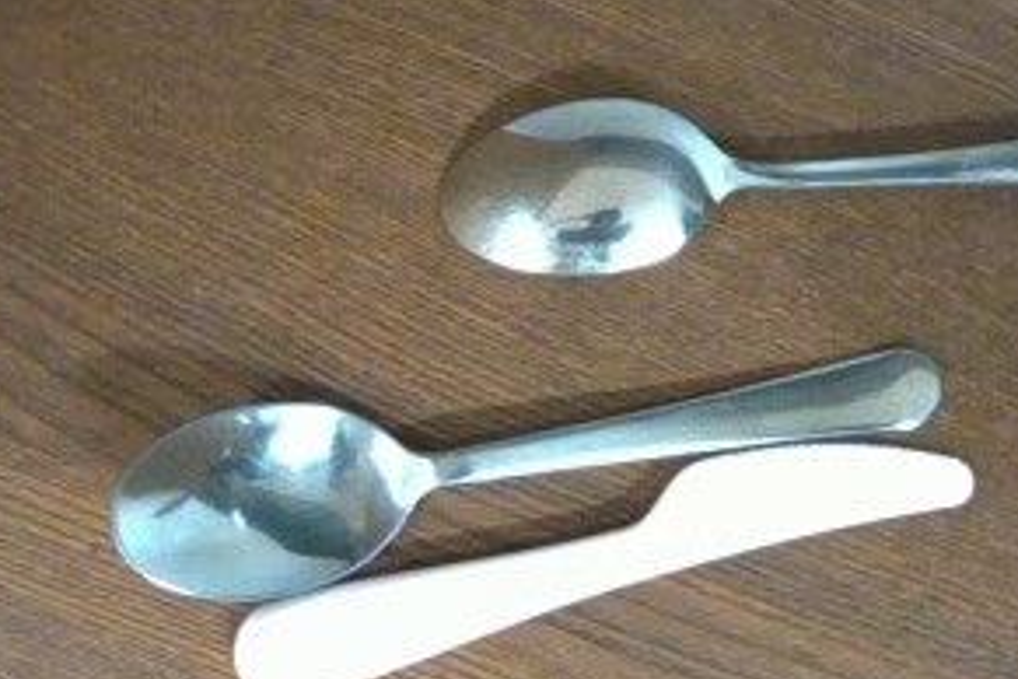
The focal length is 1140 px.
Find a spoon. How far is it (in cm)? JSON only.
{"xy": [271, 495], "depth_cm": 24.1}
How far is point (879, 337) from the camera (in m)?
0.28
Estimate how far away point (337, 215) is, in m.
0.27
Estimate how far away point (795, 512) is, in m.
0.27
